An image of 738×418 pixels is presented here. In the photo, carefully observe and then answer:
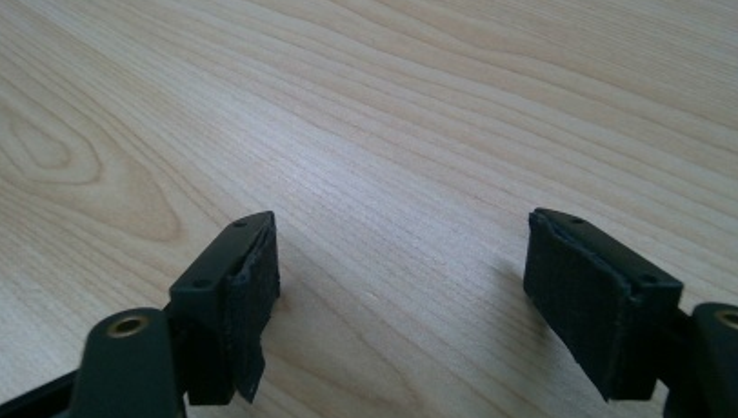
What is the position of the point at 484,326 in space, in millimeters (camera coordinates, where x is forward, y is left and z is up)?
(107, -31, -32)

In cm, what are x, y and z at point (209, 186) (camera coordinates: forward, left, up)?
(12.9, 5.2, 0.7)

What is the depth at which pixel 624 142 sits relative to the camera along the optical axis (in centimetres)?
13.3

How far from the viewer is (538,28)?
162mm

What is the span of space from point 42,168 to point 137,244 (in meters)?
0.05

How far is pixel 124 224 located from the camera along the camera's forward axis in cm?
12.3

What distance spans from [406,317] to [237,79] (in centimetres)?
10.8

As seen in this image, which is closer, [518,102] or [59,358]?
[59,358]

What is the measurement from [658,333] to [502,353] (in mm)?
45

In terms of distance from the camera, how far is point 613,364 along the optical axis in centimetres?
6.8

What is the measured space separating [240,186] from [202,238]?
0.82 inches

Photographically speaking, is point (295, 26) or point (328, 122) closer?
point (328, 122)

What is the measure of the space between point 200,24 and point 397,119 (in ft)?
0.32

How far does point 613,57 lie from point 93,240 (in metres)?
0.20

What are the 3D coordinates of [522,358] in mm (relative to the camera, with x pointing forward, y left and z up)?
(103, -40, -39)

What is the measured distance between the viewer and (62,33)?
0.16 m

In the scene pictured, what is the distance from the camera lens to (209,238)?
0.397 ft

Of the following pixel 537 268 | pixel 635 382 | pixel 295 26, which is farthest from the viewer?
pixel 295 26

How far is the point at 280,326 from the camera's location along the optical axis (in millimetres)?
108

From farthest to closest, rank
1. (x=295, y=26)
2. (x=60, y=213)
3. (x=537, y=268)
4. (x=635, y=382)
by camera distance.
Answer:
(x=295, y=26) → (x=60, y=213) → (x=537, y=268) → (x=635, y=382)

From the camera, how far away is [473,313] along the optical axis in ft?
0.36

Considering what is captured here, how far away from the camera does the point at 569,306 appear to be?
0.08 m

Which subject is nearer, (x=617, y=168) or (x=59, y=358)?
(x=59, y=358)
